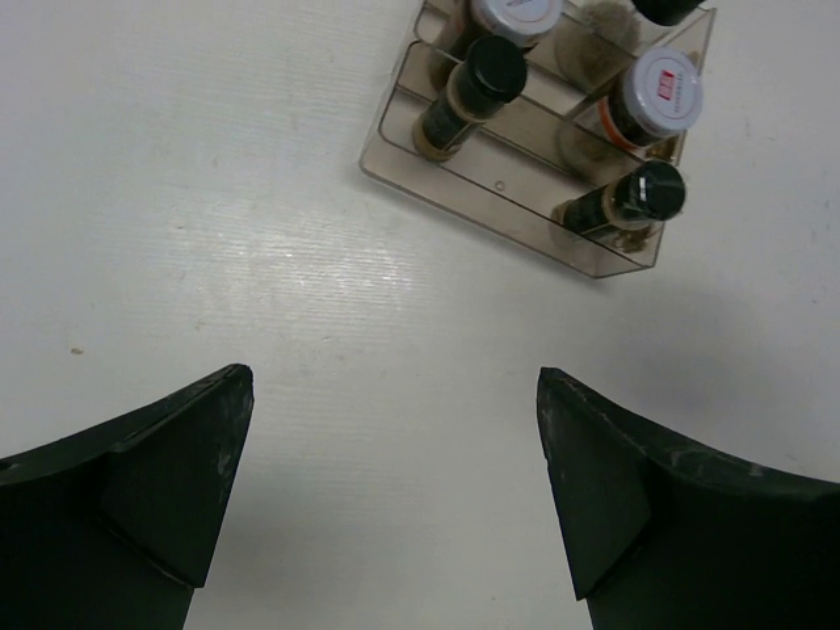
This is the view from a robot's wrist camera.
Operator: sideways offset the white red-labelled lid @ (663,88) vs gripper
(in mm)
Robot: 181 mm right, roughly.
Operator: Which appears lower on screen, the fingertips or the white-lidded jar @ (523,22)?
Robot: In the camera image, the fingertips appear lower than the white-lidded jar @ (523,22).
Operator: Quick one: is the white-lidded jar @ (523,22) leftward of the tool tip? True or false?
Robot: false
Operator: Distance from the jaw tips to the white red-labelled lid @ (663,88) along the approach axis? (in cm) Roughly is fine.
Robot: 27 cm ahead.
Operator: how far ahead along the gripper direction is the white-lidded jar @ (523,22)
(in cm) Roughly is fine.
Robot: Approximately 27 cm.
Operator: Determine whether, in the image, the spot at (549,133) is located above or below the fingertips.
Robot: In the image, the spot at (549,133) is above the fingertips.
